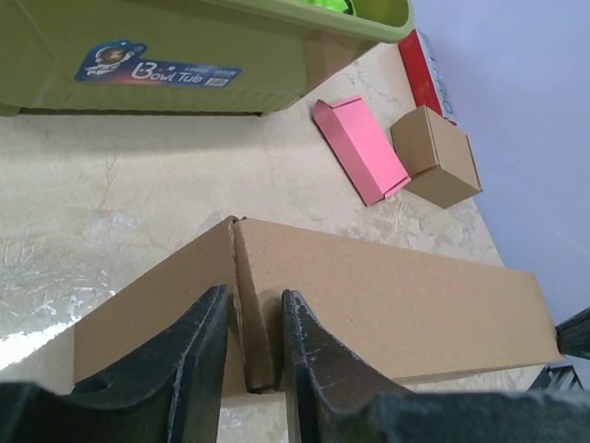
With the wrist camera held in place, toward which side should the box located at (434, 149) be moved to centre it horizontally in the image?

Left

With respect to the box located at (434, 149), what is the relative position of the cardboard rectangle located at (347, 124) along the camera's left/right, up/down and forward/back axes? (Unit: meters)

0.12 m left, 0.02 m up, 0.05 m back

